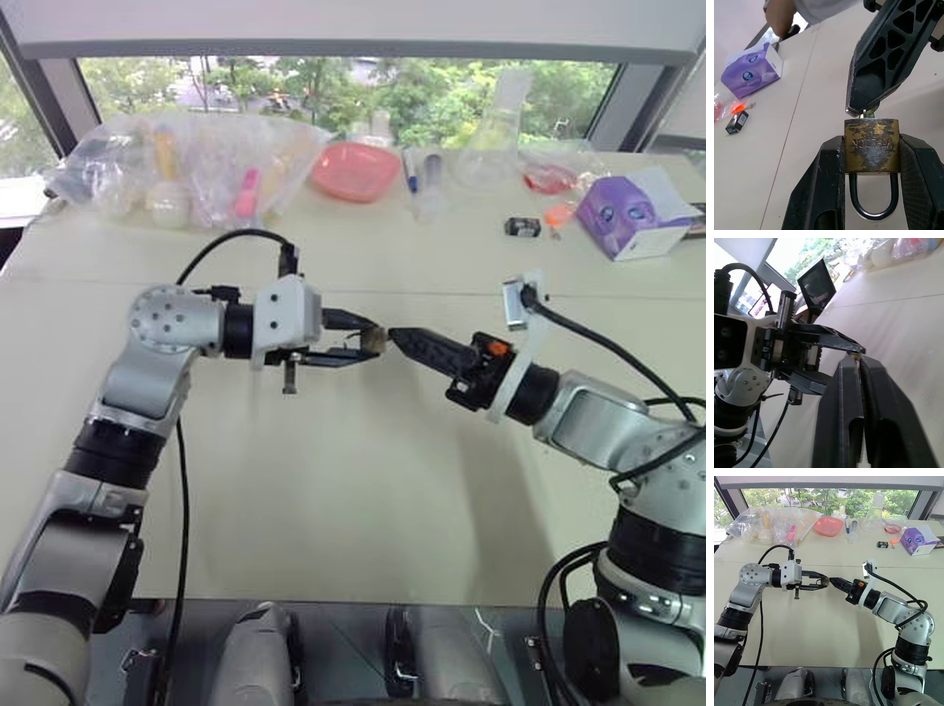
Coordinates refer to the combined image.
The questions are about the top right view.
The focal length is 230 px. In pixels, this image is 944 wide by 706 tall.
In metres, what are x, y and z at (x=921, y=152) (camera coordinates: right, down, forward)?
(0.031, 0.013, 0.073)

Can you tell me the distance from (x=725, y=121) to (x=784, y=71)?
0.511 feet

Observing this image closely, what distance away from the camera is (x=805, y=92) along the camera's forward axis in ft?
1.288

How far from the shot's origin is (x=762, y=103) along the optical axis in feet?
1.459

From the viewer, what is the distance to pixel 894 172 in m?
0.090

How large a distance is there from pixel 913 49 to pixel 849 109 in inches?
1.62

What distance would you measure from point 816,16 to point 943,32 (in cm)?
78.8

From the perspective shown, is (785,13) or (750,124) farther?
(785,13)

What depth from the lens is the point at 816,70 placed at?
0.432m

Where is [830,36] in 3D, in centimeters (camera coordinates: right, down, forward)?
(0.4, -17.8, 52.3)

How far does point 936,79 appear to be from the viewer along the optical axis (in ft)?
0.847

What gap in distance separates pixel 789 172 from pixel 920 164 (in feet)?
0.746

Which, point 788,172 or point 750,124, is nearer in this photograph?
point 788,172

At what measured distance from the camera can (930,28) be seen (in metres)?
0.104

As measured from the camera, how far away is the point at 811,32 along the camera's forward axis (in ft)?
2.023

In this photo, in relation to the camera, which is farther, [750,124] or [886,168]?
[750,124]

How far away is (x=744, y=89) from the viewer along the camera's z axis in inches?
19.02
